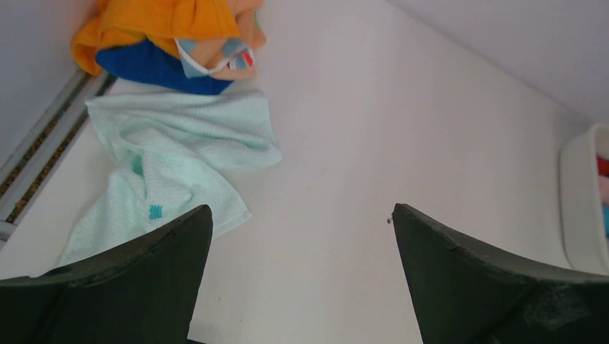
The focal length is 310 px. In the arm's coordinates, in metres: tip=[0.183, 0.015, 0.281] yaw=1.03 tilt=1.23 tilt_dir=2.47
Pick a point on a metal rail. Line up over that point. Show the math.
Metal rail: pixel (43, 143)
Going straight down, the gripper lands at: (229, 252)
Offset right in the image ~ -0.237 m
Offset up in the image ~ 0.128 m
Image right, in the arm's axes = (cos(yaw), sin(yaw)) = (cos(1.03), sin(1.03)) = (0.515, 0.857)
Image up, in the arm's axes = (-sin(yaw), cos(yaw)) = (-0.857, 0.515)
Move = offset right * image right + offset up * image up = -0.237 * (0.515, 0.857) + 0.128 * (-0.857, 0.515) = (-0.232, -0.137) m
Goal = tip + move = (0.183, 0.015) + (-0.232, -0.137) = (-0.049, -0.122) m
Length of the move = sqrt((-0.232)**2 + (-0.137)**2) = 0.269 m
Lined up before the move (within 0.02 m)? 0.269 >= 0.02, so no
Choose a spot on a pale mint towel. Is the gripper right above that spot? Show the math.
Pale mint towel: pixel (172, 154)
Going straight down, the gripper lands at: (229, 252)
Offset right in the image ~ -0.079 m
Offset up in the image ~ 0.105 m
Image right, in the arm's axes = (cos(yaw), sin(yaw)) = (cos(1.03), sin(1.03)) = (0.515, 0.857)
Image up, in the arm's axes = (-sin(yaw), cos(yaw)) = (-0.857, 0.515)
Move = offset right * image right + offset up * image up = -0.079 * (0.515, 0.857) + 0.105 * (-0.857, 0.515) = (-0.131, -0.014) m
Goal = tip + move = (0.183, 0.015) + (-0.131, -0.014) = (0.052, 0.001) m
Length of the move = sqrt((-0.131)**2 + (-0.014)**2) = 0.132 m
Lined up (within 0.02 m)? 0.132 >= 0.02, so no
